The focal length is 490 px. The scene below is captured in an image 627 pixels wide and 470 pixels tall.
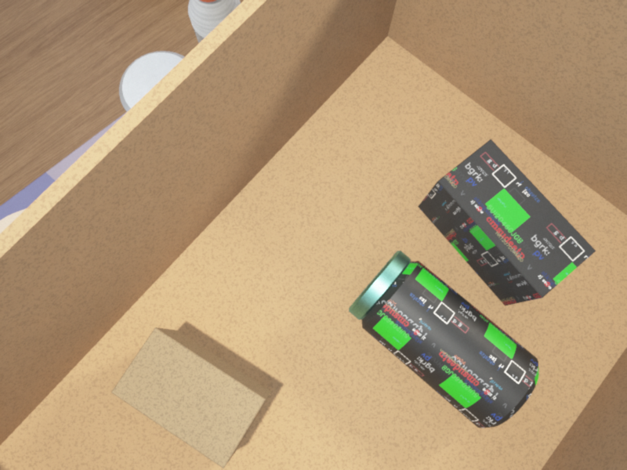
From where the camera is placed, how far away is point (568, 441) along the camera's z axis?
433 millimetres

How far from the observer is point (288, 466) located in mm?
436

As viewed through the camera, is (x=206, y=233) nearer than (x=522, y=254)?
No

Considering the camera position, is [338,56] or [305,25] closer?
[305,25]

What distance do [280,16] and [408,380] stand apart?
328 mm

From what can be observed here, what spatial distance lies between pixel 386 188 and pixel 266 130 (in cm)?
13.8

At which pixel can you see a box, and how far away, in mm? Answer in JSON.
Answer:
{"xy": [192, 394], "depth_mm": 384}

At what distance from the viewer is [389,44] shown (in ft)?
1.749

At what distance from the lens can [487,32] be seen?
16.98 inches

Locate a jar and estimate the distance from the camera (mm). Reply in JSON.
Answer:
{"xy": [447, 341], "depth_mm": 387}

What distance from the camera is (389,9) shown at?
479 millimetres

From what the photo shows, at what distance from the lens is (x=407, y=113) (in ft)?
1.688

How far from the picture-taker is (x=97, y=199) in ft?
0.963

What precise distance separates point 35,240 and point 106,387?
0.746ft

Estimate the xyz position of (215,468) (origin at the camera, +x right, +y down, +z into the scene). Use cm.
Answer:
(-8.7, 20.8, 43.5)

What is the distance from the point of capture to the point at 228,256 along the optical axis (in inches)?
18.84

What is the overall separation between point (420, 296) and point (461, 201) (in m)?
0.088

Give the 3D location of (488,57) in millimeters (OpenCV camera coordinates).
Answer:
(163, -165, 454)

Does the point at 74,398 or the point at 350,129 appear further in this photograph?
the point at 350,129
